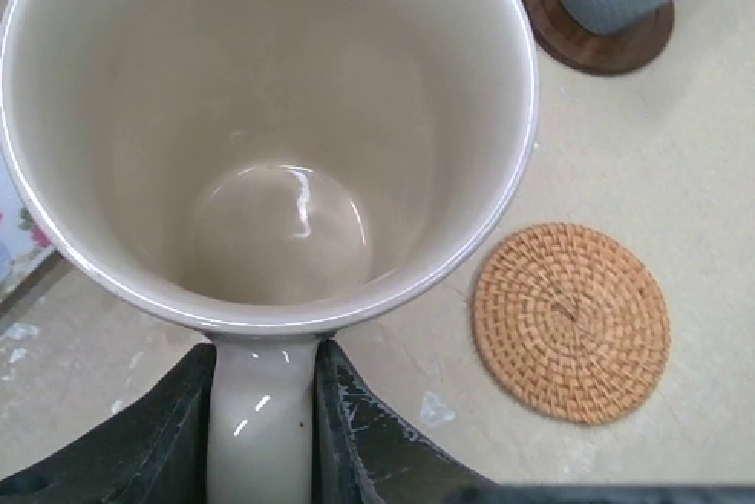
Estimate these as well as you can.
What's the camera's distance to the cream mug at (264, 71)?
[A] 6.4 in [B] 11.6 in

A

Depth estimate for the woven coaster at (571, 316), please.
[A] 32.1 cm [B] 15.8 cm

A

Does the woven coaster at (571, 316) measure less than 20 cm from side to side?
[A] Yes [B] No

A

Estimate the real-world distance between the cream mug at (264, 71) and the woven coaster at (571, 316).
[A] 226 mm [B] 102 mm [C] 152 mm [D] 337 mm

A

